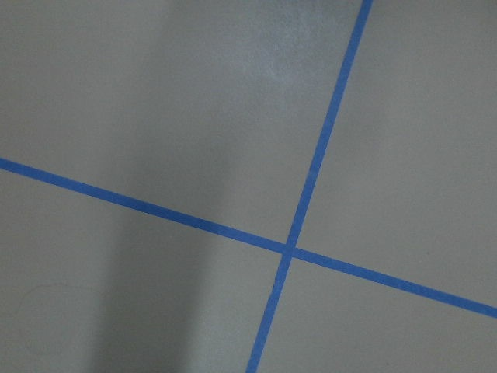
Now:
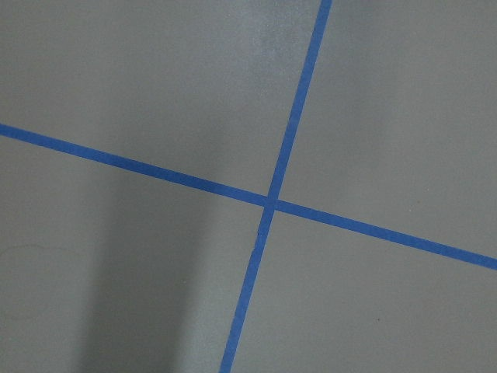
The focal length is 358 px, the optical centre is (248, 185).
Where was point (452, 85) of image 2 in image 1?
[462, 143]
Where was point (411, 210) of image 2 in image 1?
[421, 261]
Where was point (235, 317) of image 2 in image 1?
[252, 358]
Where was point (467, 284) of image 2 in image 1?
[472, 332]
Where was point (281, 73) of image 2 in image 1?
[302, 128]
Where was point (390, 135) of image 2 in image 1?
[403, 189]
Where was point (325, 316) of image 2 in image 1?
[337, 360]
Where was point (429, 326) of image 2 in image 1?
[435, 372]
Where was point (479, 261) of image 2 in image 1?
[484, 311]
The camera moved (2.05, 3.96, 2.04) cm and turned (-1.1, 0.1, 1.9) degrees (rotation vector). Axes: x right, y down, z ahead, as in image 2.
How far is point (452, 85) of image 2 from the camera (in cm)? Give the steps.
Same point in image 1: (462, 143)
Lens distortion: small
With the camera's turn undone = (462, 143) rotated by (1.1, -0.1, -1.9) degrees = (460, 129)
Parallax in y = 129 - 85 = 44 px
Pixels from centre = 129 - 185 = -56 px
Depth = (focal length * move down - pixels from centre * move ahead) / parallax = (358 * 3.96 - (-56) * 2.04) / 44 = (1417.68 - (-114.24)) / 44 = 1531.92 / 44 = 34.8 cm
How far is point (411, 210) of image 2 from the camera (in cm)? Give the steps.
Same point in image 1: (421, 261)
Lens distortion: small
With the camera's turn undone = (421, 261) rotated by (1.1, -0.1, -1.9) degrees = (422, 248)
Parallax in y = 248 - 210 = 38 px
Pixels from centre = 248 - 185 = 63 px
Depth = (focal length * move down - pixels from centre * move ahead) / parallax = (358 * 3.96 - 63 * 2.04) / 38 = (1417.68 - 128.52) / 38 = 1289.16 / 38 = 33.9 cm
